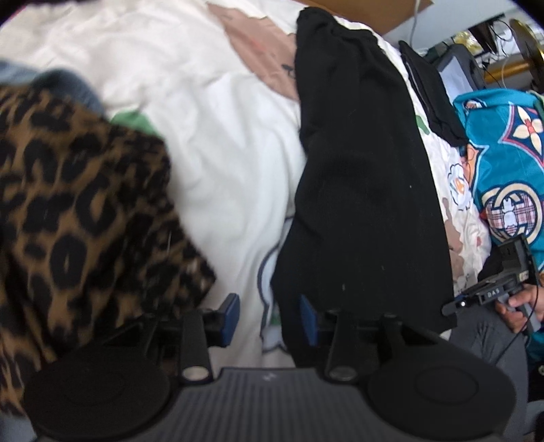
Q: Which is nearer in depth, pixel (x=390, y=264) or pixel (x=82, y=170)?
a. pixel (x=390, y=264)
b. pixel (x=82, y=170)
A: b. pixel (x=82, y=170)
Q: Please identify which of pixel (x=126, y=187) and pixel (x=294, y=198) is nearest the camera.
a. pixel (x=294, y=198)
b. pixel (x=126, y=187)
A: b. pixel (x=126, y=187)
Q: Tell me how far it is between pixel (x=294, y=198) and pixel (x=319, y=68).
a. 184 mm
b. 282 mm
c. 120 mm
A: a. 184 mm
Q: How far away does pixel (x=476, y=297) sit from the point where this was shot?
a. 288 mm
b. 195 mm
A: a. 288 mm
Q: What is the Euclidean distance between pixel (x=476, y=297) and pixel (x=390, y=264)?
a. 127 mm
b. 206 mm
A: b. 206 mm
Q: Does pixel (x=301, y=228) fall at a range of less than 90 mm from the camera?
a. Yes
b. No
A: b. No
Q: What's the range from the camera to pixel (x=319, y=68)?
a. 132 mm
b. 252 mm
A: b. 252 mm
